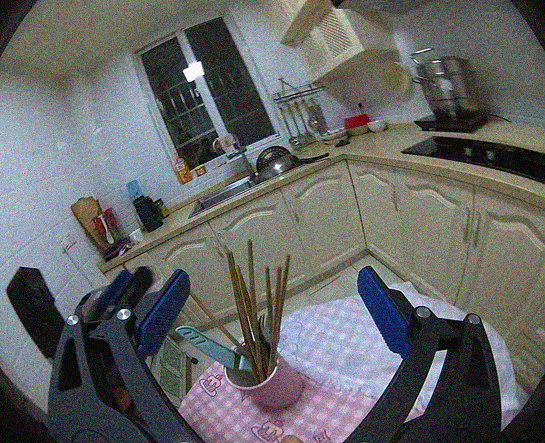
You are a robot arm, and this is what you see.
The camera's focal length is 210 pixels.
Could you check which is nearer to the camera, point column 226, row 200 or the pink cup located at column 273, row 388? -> the pink cup located at column 273, row 388
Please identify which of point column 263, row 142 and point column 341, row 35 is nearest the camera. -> point column 341, row 35
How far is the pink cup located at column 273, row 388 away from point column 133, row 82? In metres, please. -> approx. 2.00 m
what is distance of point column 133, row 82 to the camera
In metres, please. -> approx. 1.20 m
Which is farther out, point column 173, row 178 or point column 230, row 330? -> point column 173, row 178
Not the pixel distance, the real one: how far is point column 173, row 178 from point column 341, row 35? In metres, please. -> approx. 1.57 m
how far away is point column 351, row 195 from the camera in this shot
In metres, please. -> approx. 1.25 m
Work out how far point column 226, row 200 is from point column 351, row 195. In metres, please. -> approx. 0.76 m
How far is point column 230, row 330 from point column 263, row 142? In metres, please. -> approx. 1.45 m
